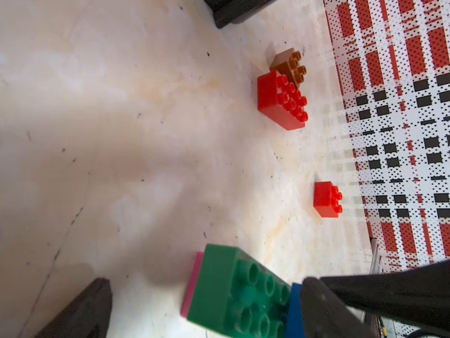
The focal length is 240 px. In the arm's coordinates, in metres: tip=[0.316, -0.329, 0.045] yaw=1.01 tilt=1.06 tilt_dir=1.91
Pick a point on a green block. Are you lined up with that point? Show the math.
Green block: pixel (232, 295)
Where the gripper would land if lowered straight down: (151, 280)
Offset right in the picture ≈ 0.013 m
Offset up in the picture ≈ -0.002 m
Picture right, in the arm's axes = (cos(yaw), sin(yaw)) = (cos(1.01), sin(1.01)) = (0.532, 0.847)
Picture up, in the arm's axes = (-sin(yaw), cos(yaw)) = (-0.847, 0.532)
Move = offset right × picture right + offset up × picture up = 0.013 × (0.532, 0.847) + (-0.002) × (-0.847, 0.532) = (0.009, 0.010) m
Target = tip + move = (0.316, -0.329) + (0.009, 0.010) = (0.325, -0.319) m
Length of the move = √(0.009² + 0.010²) = 0.013 m
Lined up (within 0.02 m)? 0.013 < 0.02, so yes
